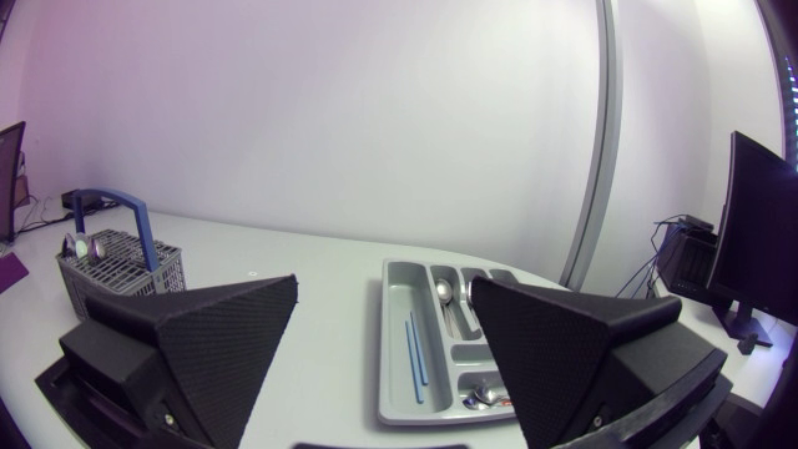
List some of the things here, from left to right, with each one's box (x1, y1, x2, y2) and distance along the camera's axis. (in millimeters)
1. gray cutlery tray: [378, 259, 517, 425]; 308 mm
2. metal spoon: [435, 278, 454, 338]; 540 mm
3. metal spoon: [474, 385, 510, 405]; 284 mm

